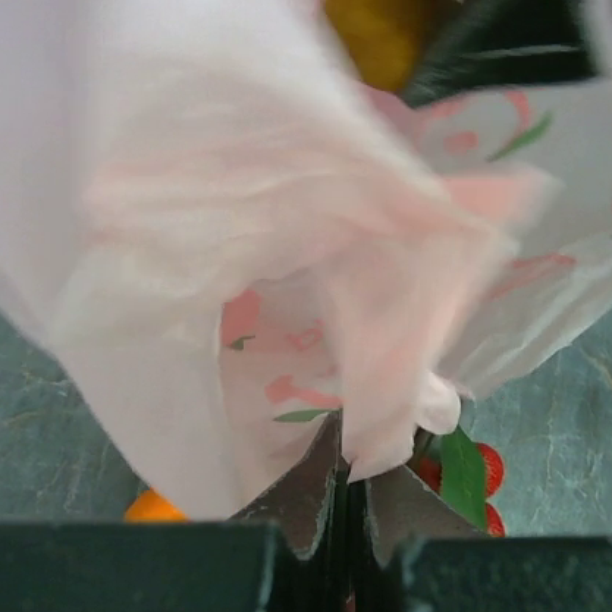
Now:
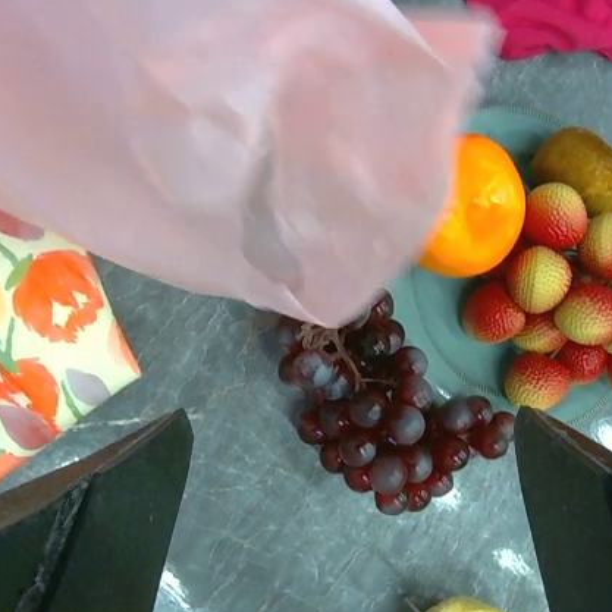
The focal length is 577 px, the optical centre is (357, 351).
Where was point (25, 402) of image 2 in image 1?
out of view
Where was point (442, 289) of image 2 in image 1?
hidden
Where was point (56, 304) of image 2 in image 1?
out of view
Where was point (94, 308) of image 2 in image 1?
out of view
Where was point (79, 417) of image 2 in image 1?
out of view
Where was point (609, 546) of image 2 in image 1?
on the gripper
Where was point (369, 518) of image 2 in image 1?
out of view
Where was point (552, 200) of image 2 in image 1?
hidden
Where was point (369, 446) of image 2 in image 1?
out of view
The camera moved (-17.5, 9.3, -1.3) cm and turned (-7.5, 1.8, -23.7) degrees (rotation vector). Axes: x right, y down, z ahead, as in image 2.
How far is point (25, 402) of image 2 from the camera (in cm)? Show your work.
In image 1: out of view, so can't triangulate
Depth ≈ 27.0 cm
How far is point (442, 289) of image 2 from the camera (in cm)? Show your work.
In image 1: hidden, so can't triangulate
Depth ≈ 36.9 cm
